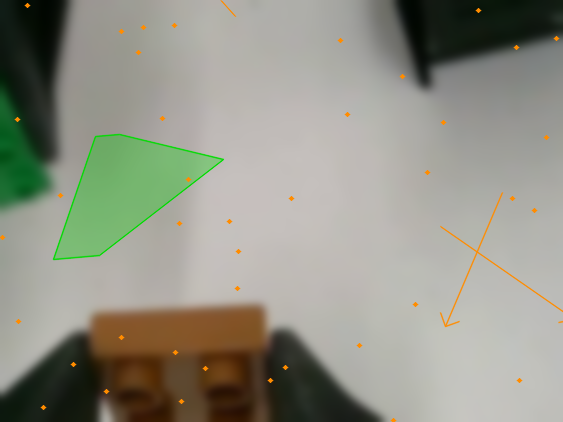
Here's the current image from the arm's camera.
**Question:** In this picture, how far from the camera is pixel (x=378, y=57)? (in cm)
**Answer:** 55.0cm.

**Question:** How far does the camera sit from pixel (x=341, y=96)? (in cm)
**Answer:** 54.2cm.

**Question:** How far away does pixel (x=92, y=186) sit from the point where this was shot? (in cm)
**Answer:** 58.1cm.

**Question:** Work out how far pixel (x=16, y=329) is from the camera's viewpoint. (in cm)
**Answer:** 53.1cm.

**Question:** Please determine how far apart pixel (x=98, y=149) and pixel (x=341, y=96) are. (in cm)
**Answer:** 19.6cm.

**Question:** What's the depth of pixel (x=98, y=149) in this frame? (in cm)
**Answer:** 60.3cm.

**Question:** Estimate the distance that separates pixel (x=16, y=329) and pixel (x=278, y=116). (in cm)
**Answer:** 23.9cm.

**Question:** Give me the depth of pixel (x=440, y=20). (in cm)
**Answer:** 48.6cm.

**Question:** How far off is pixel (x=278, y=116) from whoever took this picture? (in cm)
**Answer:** 55.3cm.

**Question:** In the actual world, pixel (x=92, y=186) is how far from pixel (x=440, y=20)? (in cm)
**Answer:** 27.6cm.

